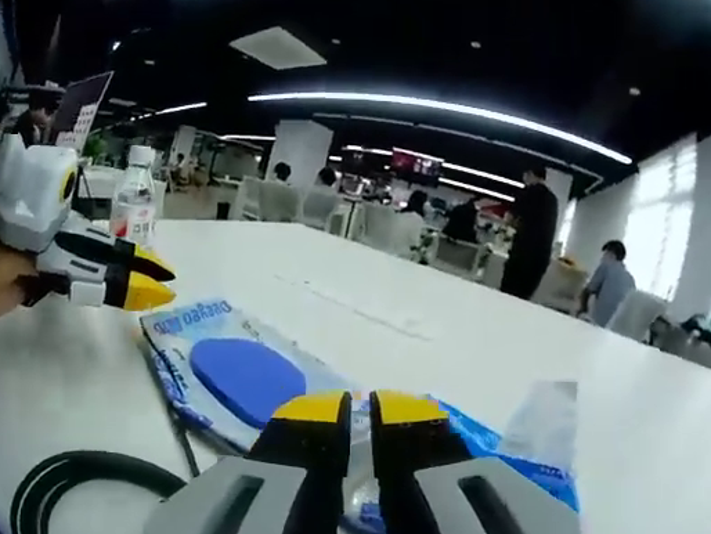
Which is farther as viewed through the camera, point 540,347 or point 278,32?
point 278,32

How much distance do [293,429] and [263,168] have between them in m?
5.287

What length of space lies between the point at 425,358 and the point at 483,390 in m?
0.087

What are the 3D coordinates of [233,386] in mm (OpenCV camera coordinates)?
(-93, 91, 196)

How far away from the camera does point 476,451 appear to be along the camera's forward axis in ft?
0.424

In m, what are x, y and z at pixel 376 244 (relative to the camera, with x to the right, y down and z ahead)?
(0.218, -0.230, 2.958)

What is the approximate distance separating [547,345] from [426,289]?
0.322 meters

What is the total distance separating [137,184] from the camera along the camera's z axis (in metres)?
0.254

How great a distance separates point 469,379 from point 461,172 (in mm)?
4957

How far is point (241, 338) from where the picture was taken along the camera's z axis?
258 millimetres

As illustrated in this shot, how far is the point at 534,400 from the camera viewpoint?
132mm

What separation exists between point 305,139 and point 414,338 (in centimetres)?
495.3

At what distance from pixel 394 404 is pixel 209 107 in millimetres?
6011

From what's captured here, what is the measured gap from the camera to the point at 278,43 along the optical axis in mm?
2624

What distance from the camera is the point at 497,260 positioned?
2768 mm

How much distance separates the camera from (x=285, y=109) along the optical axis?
182.77 inches

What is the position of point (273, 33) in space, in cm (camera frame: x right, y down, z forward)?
(-93.1, -260.6, 242.1)

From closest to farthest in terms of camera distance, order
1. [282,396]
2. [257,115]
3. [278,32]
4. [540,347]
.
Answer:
1. [282,396]
2. [540,347]
3. [278,32]
4. [257,115]

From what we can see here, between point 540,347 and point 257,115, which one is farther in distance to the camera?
point 257,115

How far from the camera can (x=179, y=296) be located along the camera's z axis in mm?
335

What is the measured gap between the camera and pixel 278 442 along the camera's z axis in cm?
7.3

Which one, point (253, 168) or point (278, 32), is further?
point (253, 168)

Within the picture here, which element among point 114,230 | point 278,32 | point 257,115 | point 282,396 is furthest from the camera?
point 257,115
